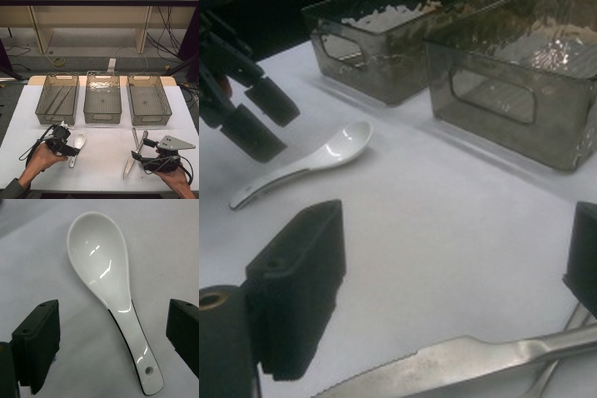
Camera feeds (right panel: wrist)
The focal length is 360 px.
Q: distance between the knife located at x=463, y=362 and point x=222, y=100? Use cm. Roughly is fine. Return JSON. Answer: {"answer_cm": 22}
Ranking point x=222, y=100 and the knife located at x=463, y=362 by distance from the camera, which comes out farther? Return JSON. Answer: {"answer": "point x=222, y=100"}
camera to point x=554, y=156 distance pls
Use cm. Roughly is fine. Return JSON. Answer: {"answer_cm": 26}
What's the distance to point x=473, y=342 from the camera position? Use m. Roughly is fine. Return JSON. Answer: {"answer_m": 0.17}
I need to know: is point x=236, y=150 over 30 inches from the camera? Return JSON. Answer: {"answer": false}
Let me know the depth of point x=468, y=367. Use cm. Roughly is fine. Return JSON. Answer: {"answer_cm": 16}
